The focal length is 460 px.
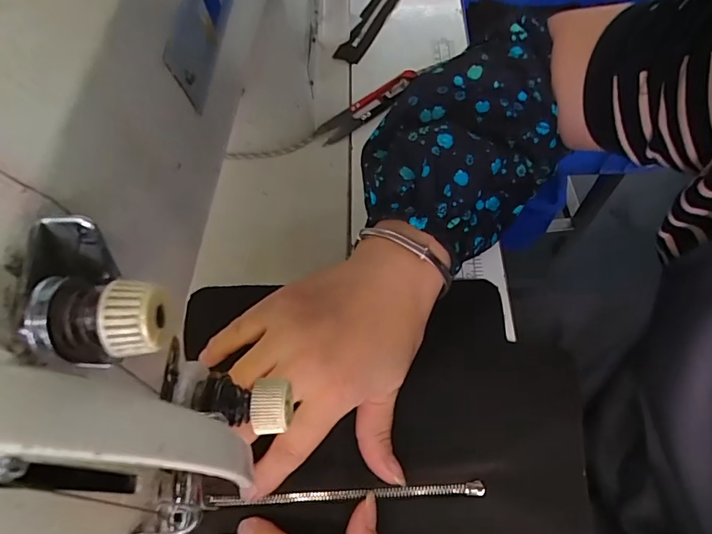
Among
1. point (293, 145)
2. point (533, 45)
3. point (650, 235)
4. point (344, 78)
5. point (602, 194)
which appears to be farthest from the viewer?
point (650, 235)

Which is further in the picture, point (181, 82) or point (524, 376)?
point (524, 376)

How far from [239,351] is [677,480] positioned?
0.312m

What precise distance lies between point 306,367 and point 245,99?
8.01 inches

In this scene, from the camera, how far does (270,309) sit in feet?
0.877

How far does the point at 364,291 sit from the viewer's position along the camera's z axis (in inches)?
10.33

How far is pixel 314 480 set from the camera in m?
0.268

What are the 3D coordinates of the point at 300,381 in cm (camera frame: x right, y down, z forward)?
(-2.8, 6.0, 24.4)

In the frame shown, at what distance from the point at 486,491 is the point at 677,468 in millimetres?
155

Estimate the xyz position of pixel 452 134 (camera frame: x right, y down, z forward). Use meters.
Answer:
(0.061, -0.081, 0.285)

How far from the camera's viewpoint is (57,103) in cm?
11.7

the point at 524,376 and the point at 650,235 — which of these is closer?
the point at 524,376

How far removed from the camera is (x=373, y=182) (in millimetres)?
300

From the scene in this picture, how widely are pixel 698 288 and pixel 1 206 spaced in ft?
1.065

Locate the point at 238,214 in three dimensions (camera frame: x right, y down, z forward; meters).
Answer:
(-0.087, -0.038, 0.358)

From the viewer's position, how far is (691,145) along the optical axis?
0.265m

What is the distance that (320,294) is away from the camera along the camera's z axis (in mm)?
264

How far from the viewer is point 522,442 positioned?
269mm

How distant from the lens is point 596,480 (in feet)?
1.282

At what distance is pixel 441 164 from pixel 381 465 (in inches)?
7.05

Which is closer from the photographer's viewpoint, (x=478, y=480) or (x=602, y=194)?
(x=478, y=480)

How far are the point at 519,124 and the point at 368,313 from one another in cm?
17.0

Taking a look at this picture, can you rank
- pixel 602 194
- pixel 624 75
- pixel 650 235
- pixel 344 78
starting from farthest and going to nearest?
pixel 650 235 > pixel 602 194 > pixel 344 78 > pixel 624 75
